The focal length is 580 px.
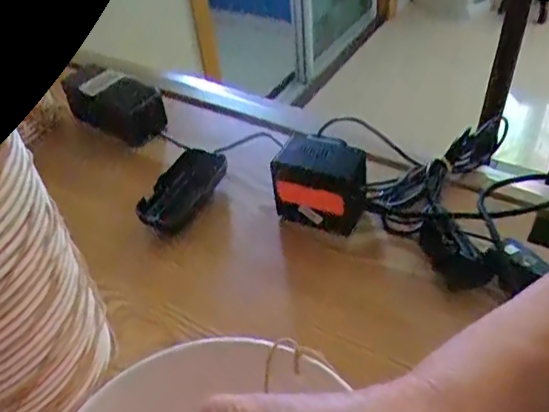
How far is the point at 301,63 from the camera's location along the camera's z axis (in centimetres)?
255.7

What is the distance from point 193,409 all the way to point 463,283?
0.272 metres

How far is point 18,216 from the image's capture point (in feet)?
1.101

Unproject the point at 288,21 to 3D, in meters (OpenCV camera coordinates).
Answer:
(0.058, -0.752, 2.371)

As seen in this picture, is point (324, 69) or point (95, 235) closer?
point (95, 235)

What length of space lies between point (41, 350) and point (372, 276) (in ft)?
0.901

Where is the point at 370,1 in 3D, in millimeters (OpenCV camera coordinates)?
(424, -901, 2553)

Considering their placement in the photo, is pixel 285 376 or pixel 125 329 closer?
pixel 285 376

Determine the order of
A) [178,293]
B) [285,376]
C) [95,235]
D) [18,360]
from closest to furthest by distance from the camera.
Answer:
[285,376] → [18,360] → [178,293] → [95,235]

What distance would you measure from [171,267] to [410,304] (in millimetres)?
216

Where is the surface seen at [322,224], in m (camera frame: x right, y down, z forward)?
(0.046, 0.018, 0.552)

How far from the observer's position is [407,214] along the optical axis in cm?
53.2

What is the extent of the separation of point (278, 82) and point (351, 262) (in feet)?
7.809

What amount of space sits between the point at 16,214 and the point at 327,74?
8.121 feet

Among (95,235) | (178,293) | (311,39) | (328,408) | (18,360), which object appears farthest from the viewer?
(311,39)

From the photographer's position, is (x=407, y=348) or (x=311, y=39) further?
(x=311, y=39)

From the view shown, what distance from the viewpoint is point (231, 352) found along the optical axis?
12.22 inches

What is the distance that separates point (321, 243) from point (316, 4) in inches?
77.45

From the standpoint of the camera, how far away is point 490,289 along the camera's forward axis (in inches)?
18.68

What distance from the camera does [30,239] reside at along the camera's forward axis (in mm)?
347

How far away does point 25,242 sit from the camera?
0.341 meters

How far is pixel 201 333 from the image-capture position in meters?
0.483

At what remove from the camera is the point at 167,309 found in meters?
0.503
